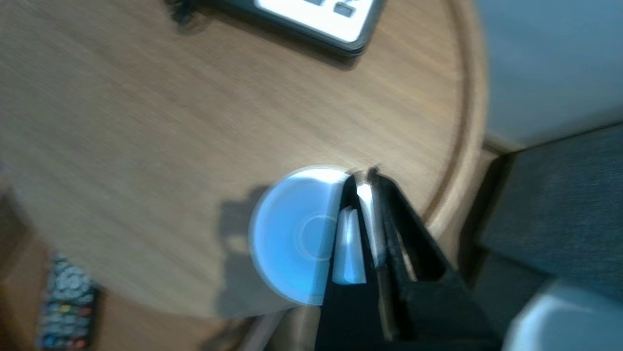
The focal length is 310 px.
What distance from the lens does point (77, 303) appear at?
0.32 metres

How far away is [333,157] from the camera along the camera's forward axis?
27.0 centimetres

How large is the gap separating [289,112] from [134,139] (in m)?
0.14

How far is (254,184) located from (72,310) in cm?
24.1

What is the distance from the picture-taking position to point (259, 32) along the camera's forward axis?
0.917 feet

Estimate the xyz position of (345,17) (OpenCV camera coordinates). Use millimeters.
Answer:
(26, -128, 252)

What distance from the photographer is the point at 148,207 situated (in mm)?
263

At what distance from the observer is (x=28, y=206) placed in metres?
0.25

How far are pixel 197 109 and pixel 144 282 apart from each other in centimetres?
15.0

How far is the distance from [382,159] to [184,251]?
185mm

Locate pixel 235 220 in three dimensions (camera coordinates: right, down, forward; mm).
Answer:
(-66, 37, 267)

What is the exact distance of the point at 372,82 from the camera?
27.5cm

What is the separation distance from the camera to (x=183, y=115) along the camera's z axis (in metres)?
0.27

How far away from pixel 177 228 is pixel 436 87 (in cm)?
25.5

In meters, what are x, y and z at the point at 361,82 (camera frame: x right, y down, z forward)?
(0.043, -0.083, 0.276)

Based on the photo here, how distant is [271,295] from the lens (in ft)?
0.85

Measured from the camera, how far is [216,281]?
0.26 m

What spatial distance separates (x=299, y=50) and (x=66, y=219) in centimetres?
24.2
